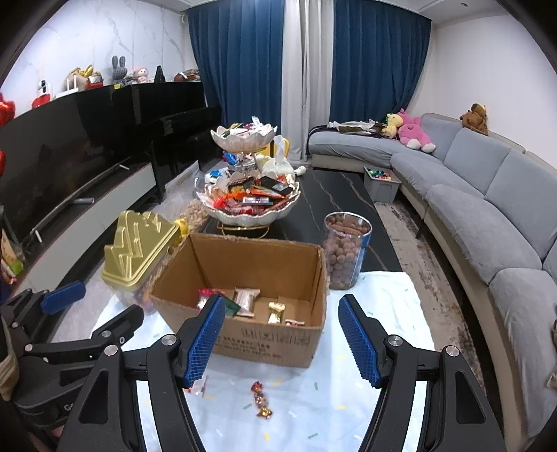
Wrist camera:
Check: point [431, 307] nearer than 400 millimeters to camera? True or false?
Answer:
false
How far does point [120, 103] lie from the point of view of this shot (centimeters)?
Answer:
108.3 centimeters
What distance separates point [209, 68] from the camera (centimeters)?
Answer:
191.9 centimeters
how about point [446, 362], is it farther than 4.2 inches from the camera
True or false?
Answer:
false
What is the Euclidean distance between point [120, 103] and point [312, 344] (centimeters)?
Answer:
198.6 centimeters
